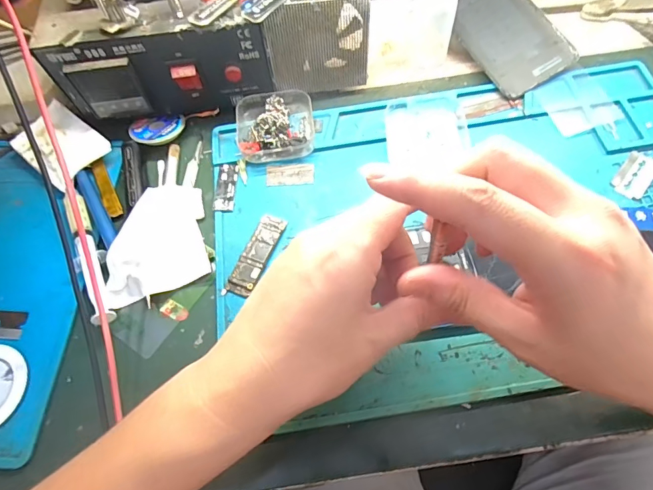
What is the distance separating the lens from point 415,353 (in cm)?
26.6

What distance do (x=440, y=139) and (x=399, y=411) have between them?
0.20 m

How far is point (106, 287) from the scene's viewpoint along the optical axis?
0.964 ft

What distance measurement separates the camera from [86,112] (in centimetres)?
34.5

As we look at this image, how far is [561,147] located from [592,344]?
226mm

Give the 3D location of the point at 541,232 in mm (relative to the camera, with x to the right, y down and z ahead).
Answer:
(77, -5, 149)

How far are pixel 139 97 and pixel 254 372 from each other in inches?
10.16

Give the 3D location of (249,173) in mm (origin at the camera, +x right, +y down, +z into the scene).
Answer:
(-62, -58, 338)

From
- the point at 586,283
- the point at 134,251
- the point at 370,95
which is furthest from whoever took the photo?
the point at 370,95

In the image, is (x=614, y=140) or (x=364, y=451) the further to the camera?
(x=614, y=140)

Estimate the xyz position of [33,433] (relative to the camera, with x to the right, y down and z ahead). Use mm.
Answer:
(-180, 116, 262)

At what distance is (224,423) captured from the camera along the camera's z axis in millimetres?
178

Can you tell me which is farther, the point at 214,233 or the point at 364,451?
the point at 214,233

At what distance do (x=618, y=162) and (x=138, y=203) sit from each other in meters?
0.37

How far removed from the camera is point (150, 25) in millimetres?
299

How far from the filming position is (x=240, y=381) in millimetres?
182

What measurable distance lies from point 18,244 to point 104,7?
7.30 inches

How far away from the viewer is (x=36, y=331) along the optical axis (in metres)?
0.29

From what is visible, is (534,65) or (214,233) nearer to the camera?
(214,233)

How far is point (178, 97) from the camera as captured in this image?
347 millimetres

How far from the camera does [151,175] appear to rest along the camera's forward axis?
0.35 meters

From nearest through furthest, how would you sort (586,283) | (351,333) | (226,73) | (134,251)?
(586,283)
(351,333)
(134,251)
(226,73)

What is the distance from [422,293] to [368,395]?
0.312 ft
